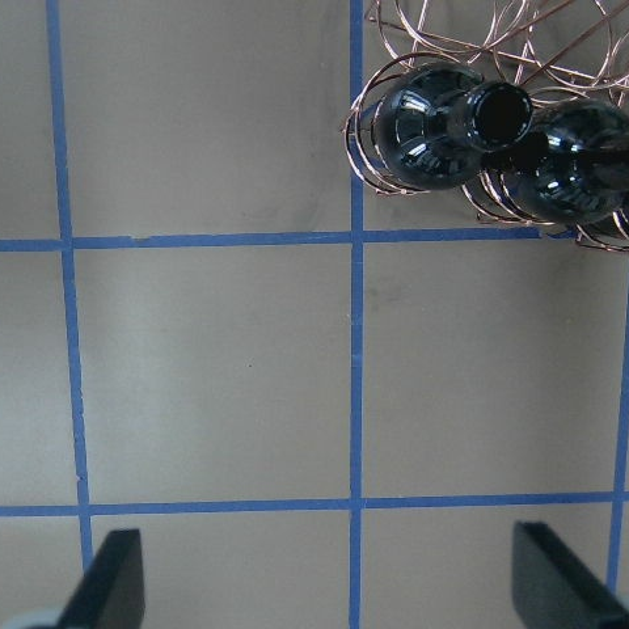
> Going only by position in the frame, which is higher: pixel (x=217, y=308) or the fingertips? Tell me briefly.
Pixel (x=217, y=308) is higher in the frame.
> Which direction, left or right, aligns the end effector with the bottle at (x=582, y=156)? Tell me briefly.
Right, no doubt.
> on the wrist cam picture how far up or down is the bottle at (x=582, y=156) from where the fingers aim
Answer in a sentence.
You need 12.3 centimetres up.
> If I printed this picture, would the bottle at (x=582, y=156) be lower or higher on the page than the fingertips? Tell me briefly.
The bottle at (x=582, y=156) is higher in the picture.
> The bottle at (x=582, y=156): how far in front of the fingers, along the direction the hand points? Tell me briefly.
The bottle at (x=582, y=156): 17.9 centimetres.
